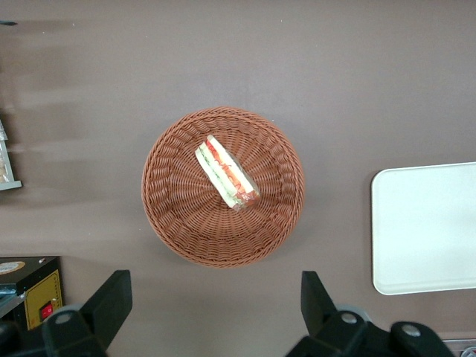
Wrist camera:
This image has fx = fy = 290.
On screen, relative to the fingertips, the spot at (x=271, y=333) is lower.
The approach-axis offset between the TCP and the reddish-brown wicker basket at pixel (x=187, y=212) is 40 centimetres.
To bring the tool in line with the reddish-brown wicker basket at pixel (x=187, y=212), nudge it left.
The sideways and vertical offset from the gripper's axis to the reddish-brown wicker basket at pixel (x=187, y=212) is 9 centimetres to the left and 7 centimetres down.
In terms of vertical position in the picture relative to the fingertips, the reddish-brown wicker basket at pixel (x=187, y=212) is further up.
